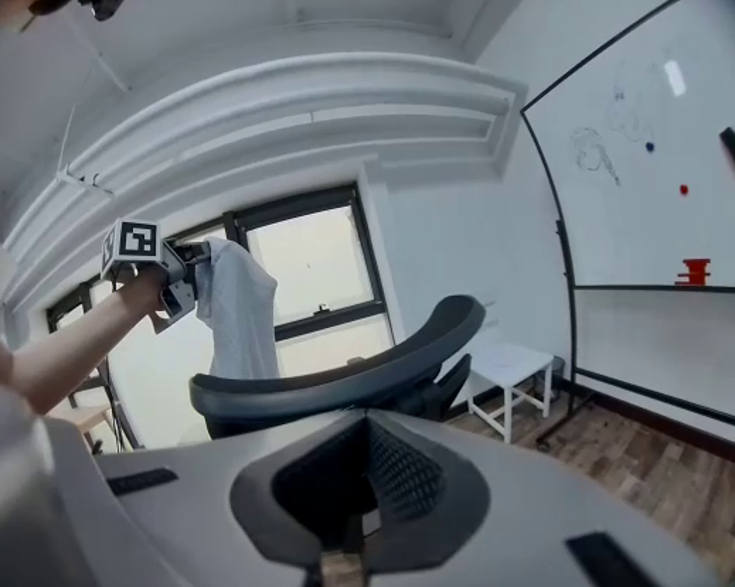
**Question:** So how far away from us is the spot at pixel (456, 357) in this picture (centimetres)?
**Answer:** 129.9 centimetres.

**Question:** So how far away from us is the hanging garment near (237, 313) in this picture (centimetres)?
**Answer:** 34.5 centimetres.

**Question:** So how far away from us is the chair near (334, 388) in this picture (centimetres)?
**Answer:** 12.2 centimetres.

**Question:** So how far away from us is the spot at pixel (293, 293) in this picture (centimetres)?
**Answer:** 143.3 centimetres.

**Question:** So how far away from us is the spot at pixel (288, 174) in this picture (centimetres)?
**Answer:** 112.8 centimetres.

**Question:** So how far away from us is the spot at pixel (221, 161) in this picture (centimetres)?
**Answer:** 104.6 centimetres.

